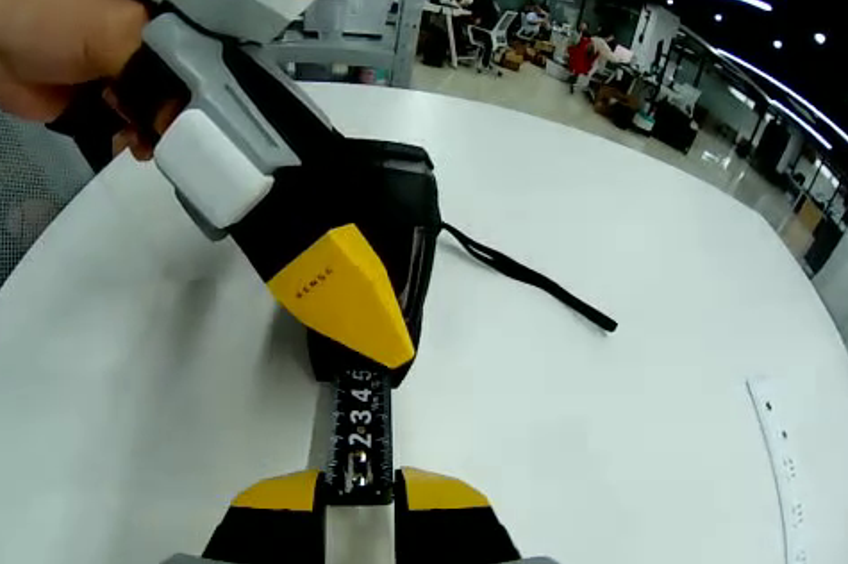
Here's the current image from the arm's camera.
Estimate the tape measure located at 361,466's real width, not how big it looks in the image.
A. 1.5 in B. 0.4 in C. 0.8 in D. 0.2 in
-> C
